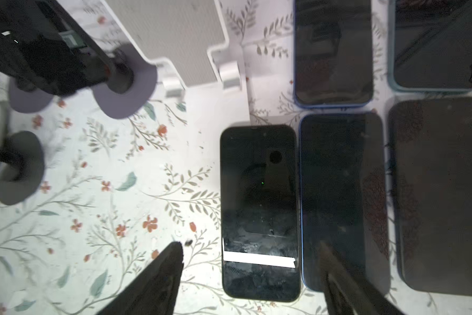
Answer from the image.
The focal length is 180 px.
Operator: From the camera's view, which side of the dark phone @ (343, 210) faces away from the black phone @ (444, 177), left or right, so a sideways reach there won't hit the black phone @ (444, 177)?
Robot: left
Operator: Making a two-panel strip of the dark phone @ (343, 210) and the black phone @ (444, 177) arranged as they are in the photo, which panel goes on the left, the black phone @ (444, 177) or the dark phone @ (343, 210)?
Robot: the dark phone
